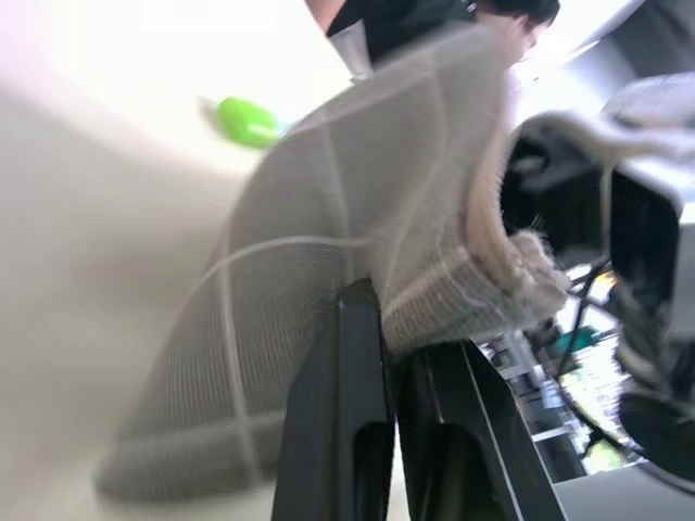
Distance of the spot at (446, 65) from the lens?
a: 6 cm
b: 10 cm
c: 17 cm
b
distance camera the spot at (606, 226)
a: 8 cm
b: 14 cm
b
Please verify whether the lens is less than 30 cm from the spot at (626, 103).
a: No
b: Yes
b
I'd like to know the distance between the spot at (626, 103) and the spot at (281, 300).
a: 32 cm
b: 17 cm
b
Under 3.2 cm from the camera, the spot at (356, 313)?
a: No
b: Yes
a
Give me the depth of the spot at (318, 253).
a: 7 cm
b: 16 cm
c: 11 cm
c
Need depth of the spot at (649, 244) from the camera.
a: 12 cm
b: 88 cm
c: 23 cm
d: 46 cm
a
